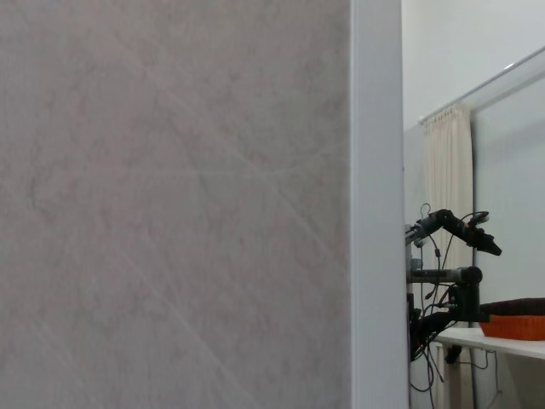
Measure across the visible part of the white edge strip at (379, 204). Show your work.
Real size ≈ 5.8 cm
Endpoints: (350, 204), (403, 204)
Size in pixels = 403 − 350 = 53 px
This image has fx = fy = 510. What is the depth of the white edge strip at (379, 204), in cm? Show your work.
Distance from the camera = focal length × real size ÷ size in pixels = 510 × 5.8 ÷ 53 = 55.8 cm
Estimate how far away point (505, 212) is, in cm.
363.2
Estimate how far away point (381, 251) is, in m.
0.528
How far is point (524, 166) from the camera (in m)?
3.508
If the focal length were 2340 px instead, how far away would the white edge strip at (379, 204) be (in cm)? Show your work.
Distance from the camera = focal length × real size ÷ size in pixels = 2340 × 5.8 ÷ 53 = 256.1 cm
